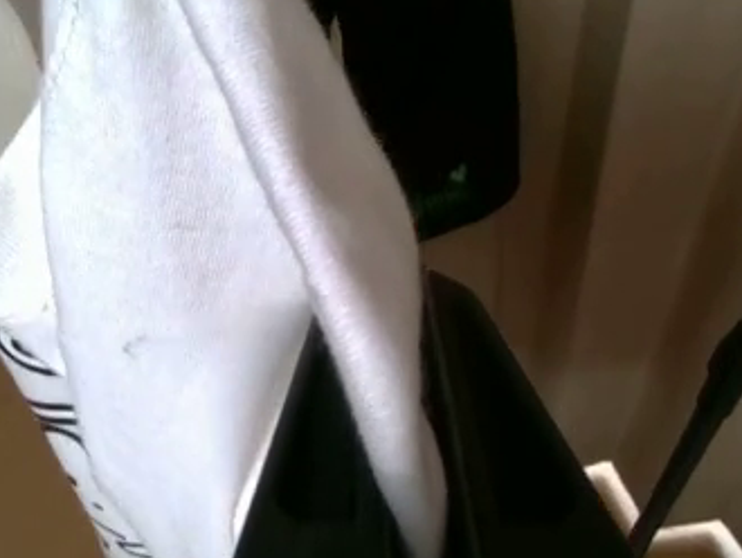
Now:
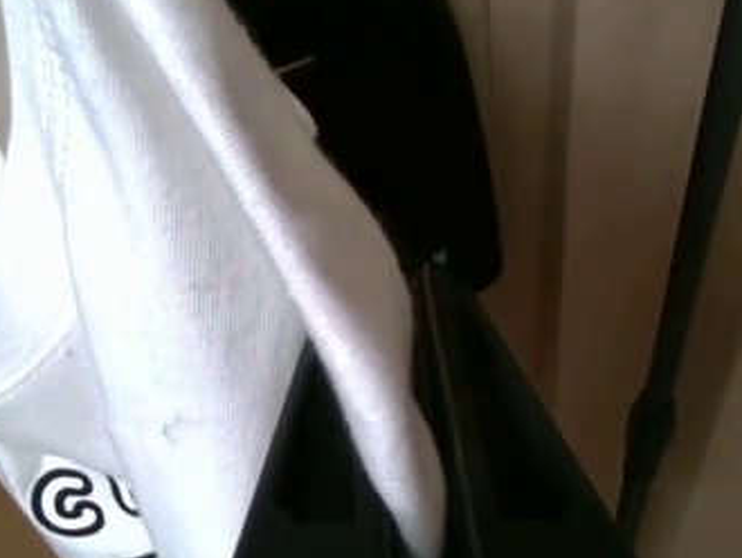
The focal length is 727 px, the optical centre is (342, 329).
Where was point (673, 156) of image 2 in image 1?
[734, 59]
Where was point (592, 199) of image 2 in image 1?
[633, 107]
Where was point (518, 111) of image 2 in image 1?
[555, 9]
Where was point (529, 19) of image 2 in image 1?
out of view
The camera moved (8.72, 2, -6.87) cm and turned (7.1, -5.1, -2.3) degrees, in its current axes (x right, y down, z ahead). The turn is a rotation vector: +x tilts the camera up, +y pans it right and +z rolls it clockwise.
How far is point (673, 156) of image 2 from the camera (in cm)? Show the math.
In image 1: (734, 59)
Lens distortion: small
With the camera's turn undone = (734, 59) rotated by (-7.1, 5.1, 2.3) degrees = (814, 163)
Disparity in x = 814 - 673 = 141 px
Pixels from centre = 814 - 342 = 472 px
Depth = (focal length · move right - pixels from centre · move ahead) / disparity = (727 · 8.72 - 472 · (-6.87)) / 141 = (6339.44 - (-3242.64)) / 141 = 9582.08 / 141 = 68.0 cm
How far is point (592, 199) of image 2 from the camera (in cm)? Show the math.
In image 1: (633, 107)
Lens distortion: small
With the camera's turn undone = (633, 107) rotated by (-7.1, 5.1, 2.3) degrees = (708, 209)
Disparity in x = 708 - 592 = 116 px
Pixels from centre = 708 - 342 = 366 px
Depth = (focal length · move right - pixels from centre · move ahead) / disparity = (727 · 8.72 - 366 · (-6.87)) / 116 = (6339.44 - (-2514.42)) / 116 = 8853.86 / 116 = 76.3 cm
